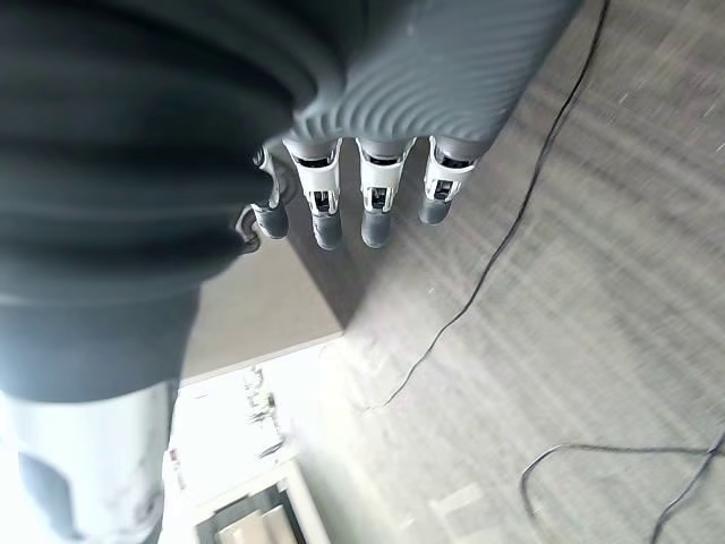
> Between the spot at (580, 351) and the spot at (676, 187), how far is it in inches? Digits only.
12.1
> How far does the camera sit from the spot at (606, 273) in inches? Digits only.
23.0
> Nearer to camera: the spot at (472, 418), or the spot at (580, 351)?
spot at (580, 351)
> Q: distance between the spot at (92, 462) and the spot at (606, 273) in inches? Digits only.
27.8
> depth of the spot at (32, 461)
In inches, please. Digits only.
2.1
> How much distance separates the camera from the spot at (361, 368) in inches? Digits only.
57.2
